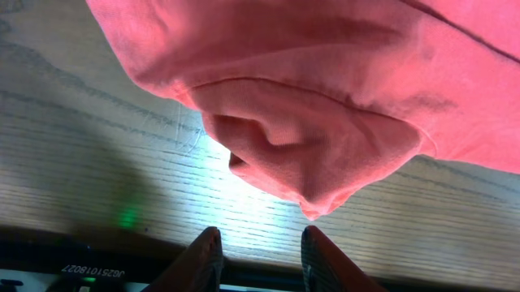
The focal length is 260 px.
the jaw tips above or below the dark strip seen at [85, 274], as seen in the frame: above
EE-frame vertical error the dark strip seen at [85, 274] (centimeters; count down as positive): 10.4
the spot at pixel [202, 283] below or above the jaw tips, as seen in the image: below
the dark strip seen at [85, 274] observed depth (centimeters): 20.0
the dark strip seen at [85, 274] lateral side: left
